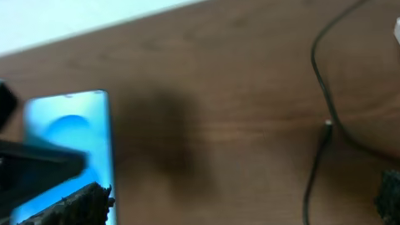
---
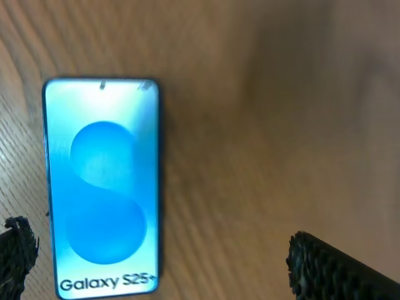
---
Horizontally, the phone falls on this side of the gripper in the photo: left
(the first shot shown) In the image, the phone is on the left.
